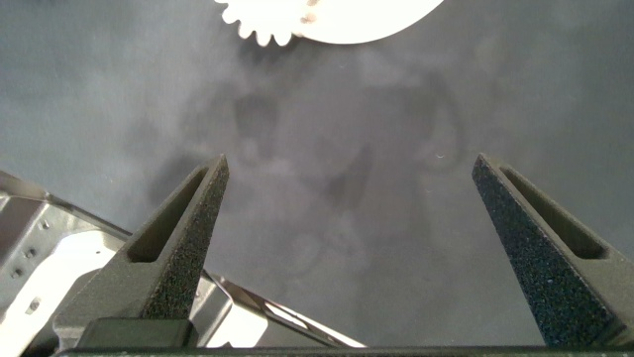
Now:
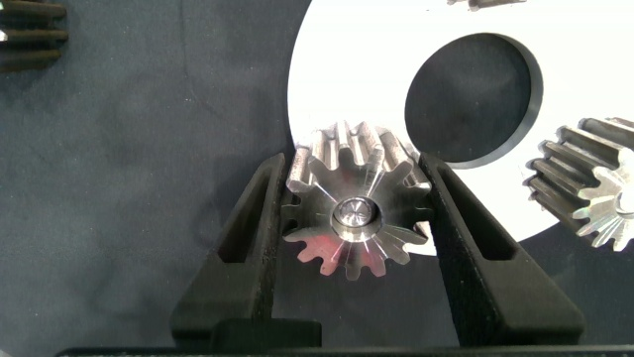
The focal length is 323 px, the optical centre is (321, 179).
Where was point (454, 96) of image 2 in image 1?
out of view
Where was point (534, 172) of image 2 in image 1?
out of view
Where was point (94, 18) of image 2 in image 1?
out of view
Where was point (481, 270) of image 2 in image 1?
on the gripper
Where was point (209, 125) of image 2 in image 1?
out of view
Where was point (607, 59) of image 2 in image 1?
out of view
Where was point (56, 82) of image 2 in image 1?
out of view
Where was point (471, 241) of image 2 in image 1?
on the gripper
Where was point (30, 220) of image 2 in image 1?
[82, 99]
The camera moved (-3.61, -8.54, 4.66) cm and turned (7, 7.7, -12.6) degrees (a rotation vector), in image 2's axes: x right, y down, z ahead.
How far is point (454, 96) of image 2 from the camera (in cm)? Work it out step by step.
Same point in image 1: out of view, so can't triangulate
Depth ≈ 12.3 cm
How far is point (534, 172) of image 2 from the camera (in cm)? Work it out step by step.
Same point in image 1: out of view, so can't triangulate
Depth ≈ 12.7 cm
